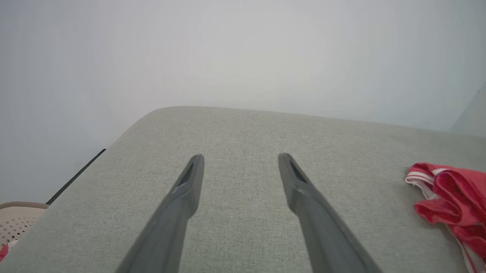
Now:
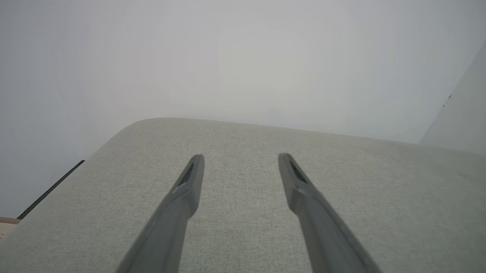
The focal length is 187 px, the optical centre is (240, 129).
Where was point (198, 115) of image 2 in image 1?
[214, 103]
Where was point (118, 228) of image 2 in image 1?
[141, 214]
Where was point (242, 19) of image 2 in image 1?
[259, 0]
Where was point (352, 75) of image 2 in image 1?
[377, 58]
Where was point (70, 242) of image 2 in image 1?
[96, 227]
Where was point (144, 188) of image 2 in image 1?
[165, 175]
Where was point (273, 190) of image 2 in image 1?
hidden
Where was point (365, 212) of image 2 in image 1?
[396, 203]
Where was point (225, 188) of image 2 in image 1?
[246, 175]
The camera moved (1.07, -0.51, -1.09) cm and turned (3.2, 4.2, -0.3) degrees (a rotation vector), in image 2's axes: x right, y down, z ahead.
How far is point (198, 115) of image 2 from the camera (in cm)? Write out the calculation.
Match in image 1: (214, 103)
Lens distortion: small
Corrected for the turn = (214, 103) rotated by (-3.2, -4.2, 0.3) degrees = (200, 113)
Shift in x = 200 - 198 = 2 px, too small to triangulate
Depth: about 65.3 cm
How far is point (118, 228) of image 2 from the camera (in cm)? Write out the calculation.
Match in image 1: (141, 214)
Lens distortion: small
Corrected for the turn = (141, 214) rotated by (-3.2, -4.2, 0.3) degrees = (119, 230)
Shift in y = 230 - 228 = 2 px, too small to triangulate
Depth: about 21.8 cm
